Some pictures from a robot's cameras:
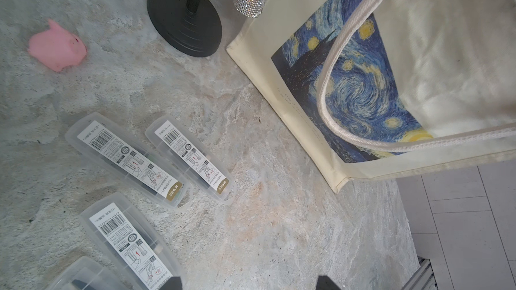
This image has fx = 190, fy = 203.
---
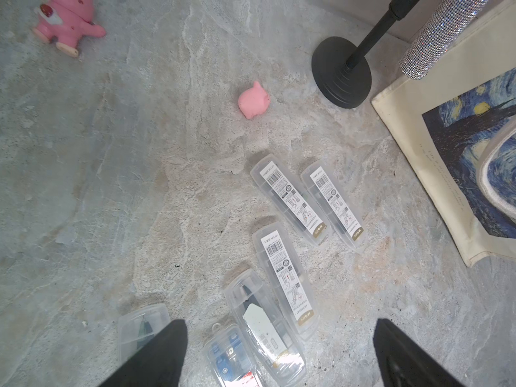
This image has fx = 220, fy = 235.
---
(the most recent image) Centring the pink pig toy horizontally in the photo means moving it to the right.
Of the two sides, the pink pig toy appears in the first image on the left.
